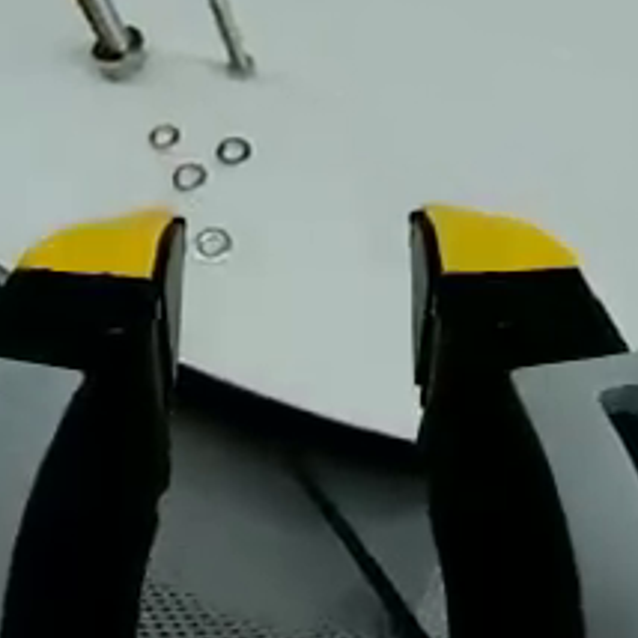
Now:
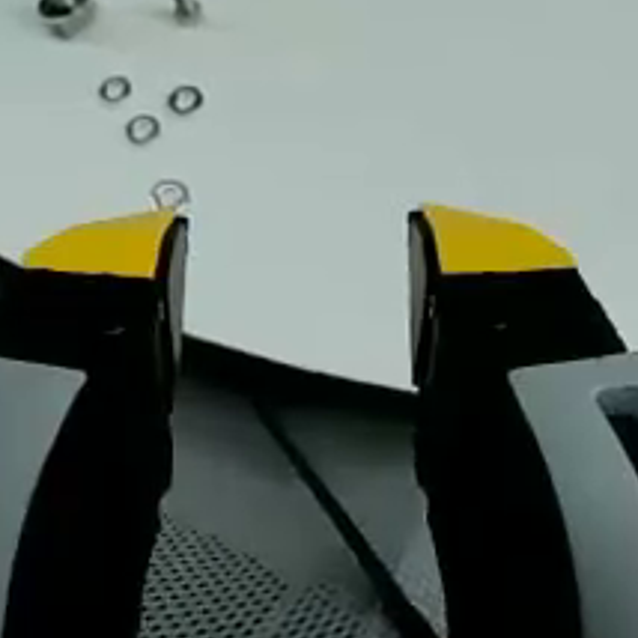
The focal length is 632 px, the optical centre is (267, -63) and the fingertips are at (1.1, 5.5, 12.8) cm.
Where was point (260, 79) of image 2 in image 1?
[308, 131]
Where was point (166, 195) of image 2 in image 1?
[209, 243]
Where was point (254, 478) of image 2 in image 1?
[286, 530]
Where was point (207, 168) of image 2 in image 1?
[251, 218]
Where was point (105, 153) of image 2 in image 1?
[150, 197]
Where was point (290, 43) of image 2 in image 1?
[340, 101]
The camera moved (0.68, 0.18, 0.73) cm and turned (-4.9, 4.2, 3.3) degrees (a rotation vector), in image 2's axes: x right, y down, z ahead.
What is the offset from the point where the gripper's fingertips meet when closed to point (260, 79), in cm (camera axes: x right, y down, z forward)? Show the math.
Same point in image 1: (308, 131)
Lens distortion: too large to triangulate
Depth by eye: about 32.4 cm
Right of the camera = (x - centre x) * depth / focal length = (260 - 267) * 32.4 / 632 = -0.4 cm
Down from the camera = (y - centre y) * depth / focal length = (79 - (-63)) * 32.4 / 632 = 7.3 cm
From the fingertips = (right, down, depth) - fingertips = (-0.4, 7.3, 32.4) - (1.1, 5.5, 12.8) = (-1.5, 1.8, 19.6) cm
Between the fingers? no
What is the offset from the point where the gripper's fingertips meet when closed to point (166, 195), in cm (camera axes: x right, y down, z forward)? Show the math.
Same point in image 1: (209, 243)
Lens distortion: too large to triangulate
Depth by eye: about 28.2 cm
Right of the camera: about -4.9 cm
Down from the camera: about 12.4 cm
From the fingertips = (right, down, depth) - fingertips = (-4.9, 12.4, 28.2) - (1.1, 5.5, 12.8) = (-6.0, 6.9, 15.4) cm
Between the fingers? no
